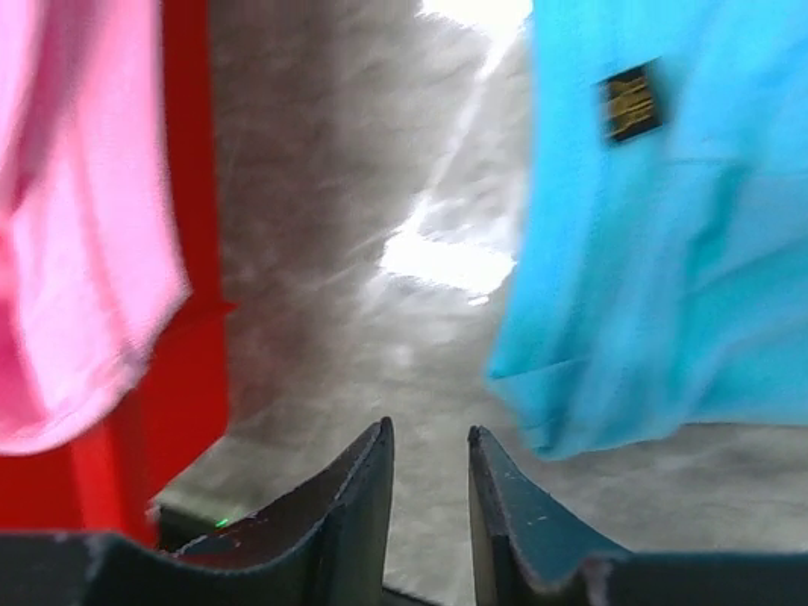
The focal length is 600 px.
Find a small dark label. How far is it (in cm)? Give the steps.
Pixel: (629, 99)
Opposite edges: (619, 73), (636, 136)
Apparent span = √((636 − 619)² + (136 − 73)²) = 65 px
Physical span ≈ 1.7 cm
Distance from the camera = focal length × physical span ÷ apparent span = 600 × 1.7 ÷ 65 = 15.7 cm
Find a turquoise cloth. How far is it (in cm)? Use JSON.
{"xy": [731, 264], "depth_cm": 16.6}
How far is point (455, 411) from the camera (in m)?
0.21
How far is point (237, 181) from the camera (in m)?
0.20
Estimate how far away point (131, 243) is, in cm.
12.6
